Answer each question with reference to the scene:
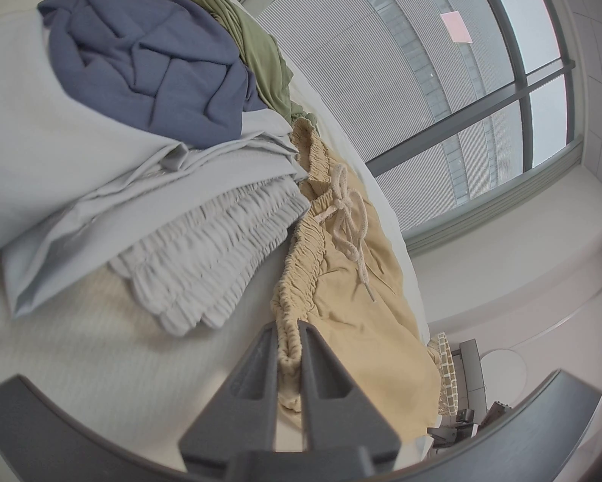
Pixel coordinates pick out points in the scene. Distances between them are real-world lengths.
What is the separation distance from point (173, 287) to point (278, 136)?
181 mm

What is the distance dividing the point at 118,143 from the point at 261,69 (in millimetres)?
204

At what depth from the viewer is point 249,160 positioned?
10.4 centimetres

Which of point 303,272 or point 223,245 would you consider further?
point 303,272

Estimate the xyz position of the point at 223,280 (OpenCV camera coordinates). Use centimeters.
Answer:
(-3.2, 1.7, 7.8)

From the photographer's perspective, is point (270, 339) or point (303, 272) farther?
point (303, 272)

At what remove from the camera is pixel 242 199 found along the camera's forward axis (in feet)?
0.322

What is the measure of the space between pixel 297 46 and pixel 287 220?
1339 millimetres

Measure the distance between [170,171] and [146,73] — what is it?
0.215 ft

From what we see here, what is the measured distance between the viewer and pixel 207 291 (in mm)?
71

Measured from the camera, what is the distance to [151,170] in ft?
0.206

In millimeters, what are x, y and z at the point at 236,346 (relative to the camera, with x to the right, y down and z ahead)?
(-32, 55, 91)

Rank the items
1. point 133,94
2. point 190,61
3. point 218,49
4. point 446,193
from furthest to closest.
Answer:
point 446,193 > point 218,49 > point 190,61 > point 133,94

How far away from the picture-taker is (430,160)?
4.571ft

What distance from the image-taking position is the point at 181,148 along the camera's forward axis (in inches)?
2.69

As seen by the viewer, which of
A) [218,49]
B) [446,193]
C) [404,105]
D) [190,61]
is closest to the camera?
[190,61]

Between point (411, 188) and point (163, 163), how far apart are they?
193.2 centimetres

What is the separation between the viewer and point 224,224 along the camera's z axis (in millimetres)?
86

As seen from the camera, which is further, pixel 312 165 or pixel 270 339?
pixel 312 165

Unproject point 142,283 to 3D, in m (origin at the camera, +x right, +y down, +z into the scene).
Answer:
(-0.056, 0.017, 0.057)

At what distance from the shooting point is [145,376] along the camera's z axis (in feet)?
0.175

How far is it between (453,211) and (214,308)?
2176 millimetres

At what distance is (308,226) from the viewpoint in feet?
0.482
